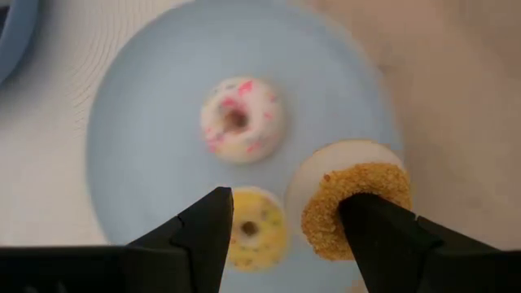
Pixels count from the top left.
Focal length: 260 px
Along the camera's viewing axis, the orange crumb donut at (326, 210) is 10 cm out.
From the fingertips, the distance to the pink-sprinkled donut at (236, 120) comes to 6 cm.
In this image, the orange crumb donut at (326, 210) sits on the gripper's right.
